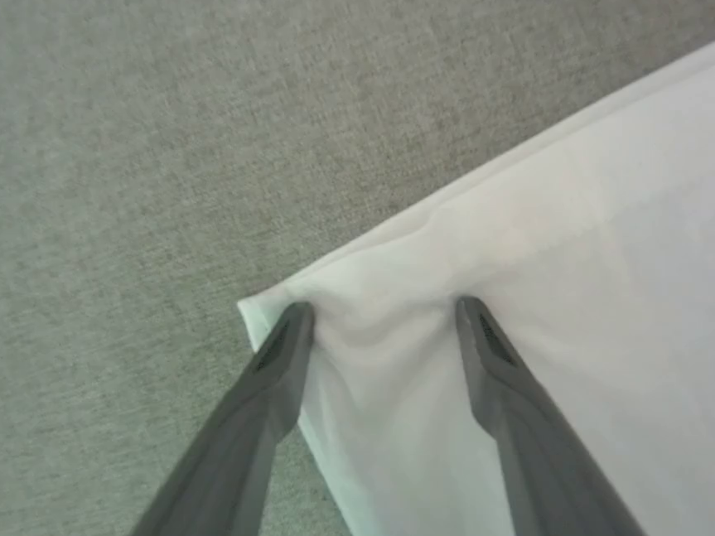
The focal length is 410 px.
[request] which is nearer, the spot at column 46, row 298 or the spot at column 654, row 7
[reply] spot at column 654, row 7
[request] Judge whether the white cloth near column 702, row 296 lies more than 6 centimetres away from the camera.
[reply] yes
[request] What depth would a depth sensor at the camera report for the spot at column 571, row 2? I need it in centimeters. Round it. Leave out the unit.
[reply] 9
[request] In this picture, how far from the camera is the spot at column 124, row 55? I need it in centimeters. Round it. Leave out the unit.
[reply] 11
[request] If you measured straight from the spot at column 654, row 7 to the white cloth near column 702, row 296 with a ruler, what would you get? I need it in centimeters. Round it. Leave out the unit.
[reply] 7
